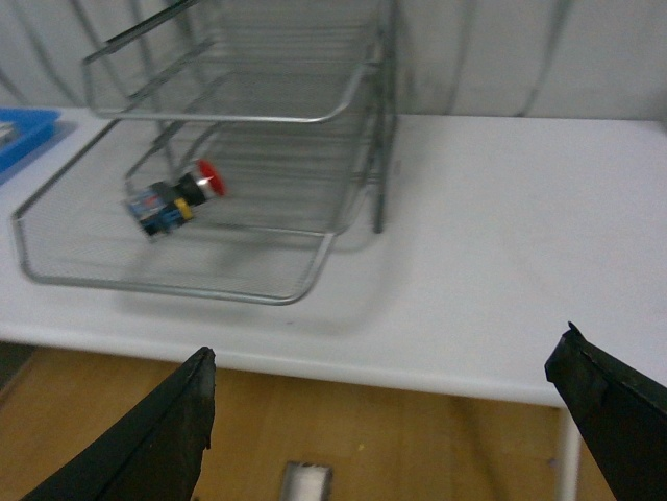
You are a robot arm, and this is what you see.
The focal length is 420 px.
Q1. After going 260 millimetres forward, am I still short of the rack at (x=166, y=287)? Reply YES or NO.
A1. NO

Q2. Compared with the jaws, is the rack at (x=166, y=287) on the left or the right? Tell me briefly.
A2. Should be left.

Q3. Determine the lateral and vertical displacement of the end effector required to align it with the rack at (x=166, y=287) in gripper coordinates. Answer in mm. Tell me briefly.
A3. Move 133 millimetres to the left and 105 millimetres down.

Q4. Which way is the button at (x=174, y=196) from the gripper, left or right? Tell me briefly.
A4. I'd say left.

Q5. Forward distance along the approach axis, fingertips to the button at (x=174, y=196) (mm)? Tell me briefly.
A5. Approx. 262 millimetres.

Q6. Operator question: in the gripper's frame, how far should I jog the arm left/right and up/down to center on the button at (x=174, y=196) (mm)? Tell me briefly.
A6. Shift 148 millimetres to the left and 67 millimetres down.

